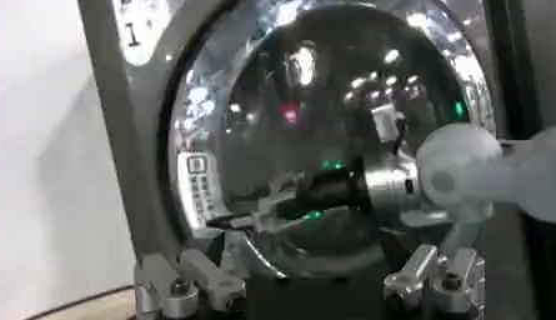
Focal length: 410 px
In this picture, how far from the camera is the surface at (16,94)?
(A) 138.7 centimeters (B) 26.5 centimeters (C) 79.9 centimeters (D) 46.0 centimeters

(A)

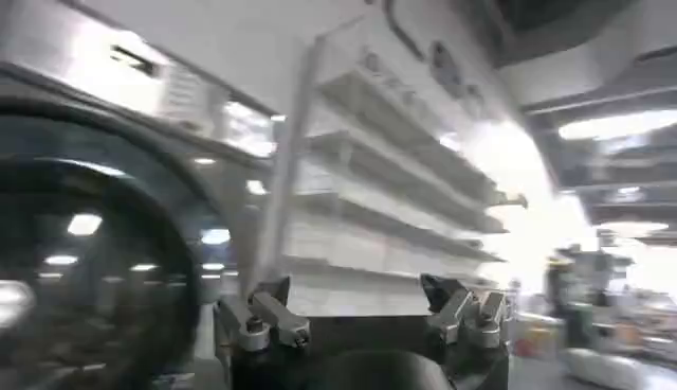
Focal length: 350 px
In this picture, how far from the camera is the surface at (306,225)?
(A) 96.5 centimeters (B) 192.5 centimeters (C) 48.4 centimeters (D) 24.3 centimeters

(B)

